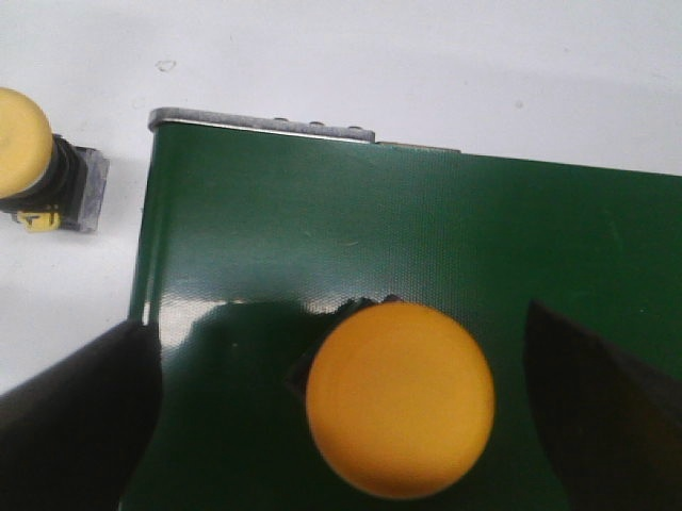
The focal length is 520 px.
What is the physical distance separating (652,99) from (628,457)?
10.44 inches

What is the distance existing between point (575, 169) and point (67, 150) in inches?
7.82

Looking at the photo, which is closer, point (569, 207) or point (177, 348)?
point (177, 348)

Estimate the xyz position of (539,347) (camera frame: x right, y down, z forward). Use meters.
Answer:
(0.043, 0.025, 0.114)

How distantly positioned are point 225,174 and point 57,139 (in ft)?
0.25

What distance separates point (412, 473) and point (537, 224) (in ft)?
0.41

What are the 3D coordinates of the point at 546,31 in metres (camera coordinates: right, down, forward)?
(0.112, -0.111, 0.290)

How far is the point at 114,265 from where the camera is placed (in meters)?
0.24

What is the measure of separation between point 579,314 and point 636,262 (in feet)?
0.10

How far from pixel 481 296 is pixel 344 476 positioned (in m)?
0.11

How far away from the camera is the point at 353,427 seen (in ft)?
0.31

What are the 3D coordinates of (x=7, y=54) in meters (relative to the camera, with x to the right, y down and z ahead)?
(-0.159, -0.086, 0.253)

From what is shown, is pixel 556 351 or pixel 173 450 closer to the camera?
pixel 556 351

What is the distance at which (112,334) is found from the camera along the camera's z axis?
0.10 m

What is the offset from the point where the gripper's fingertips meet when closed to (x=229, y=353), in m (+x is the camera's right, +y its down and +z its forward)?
(-0.037, 0.007, 0.058)

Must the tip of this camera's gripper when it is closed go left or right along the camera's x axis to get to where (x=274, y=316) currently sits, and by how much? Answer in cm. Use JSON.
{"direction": "left", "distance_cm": 2.3}

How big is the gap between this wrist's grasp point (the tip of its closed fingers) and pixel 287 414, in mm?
65

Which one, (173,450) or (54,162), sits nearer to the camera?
(173,450)

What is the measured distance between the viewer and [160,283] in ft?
0.58

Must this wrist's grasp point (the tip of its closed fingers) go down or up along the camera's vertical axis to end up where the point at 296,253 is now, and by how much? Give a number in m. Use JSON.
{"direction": "up", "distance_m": 0.026}

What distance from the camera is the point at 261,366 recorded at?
175 millimetres

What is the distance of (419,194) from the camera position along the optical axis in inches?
7.53

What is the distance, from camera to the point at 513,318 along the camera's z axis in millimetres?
188

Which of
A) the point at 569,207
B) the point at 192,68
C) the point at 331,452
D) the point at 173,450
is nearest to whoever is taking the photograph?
the point at 331,452

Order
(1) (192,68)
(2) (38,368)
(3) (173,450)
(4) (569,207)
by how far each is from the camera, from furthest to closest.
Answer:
(1) (192,68), (2) (38,368), (4) (569,207), (3) (173,450)

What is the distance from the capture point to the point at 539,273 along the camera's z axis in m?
0.19

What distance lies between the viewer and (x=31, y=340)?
233mm
